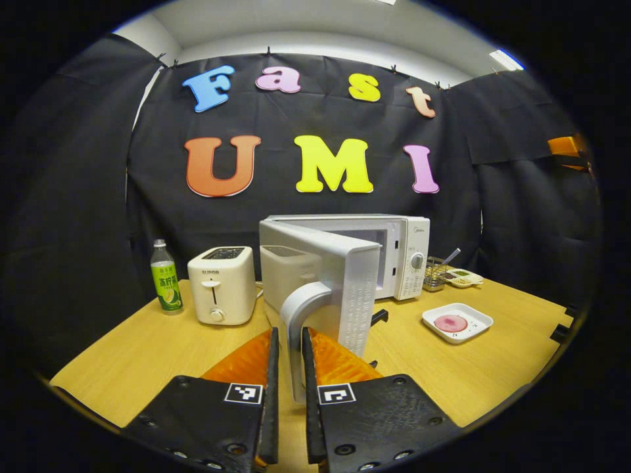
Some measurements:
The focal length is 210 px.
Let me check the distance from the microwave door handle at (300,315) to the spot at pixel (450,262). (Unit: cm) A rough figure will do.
About 108 cm
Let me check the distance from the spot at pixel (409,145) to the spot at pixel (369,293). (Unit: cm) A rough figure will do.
About 101 cm
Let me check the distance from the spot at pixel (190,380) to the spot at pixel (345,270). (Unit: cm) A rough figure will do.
About 11 cm
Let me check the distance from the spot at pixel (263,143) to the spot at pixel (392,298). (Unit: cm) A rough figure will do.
About 78 cm
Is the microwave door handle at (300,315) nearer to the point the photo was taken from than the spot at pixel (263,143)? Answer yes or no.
Yes
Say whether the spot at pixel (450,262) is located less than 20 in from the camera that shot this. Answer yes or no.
No
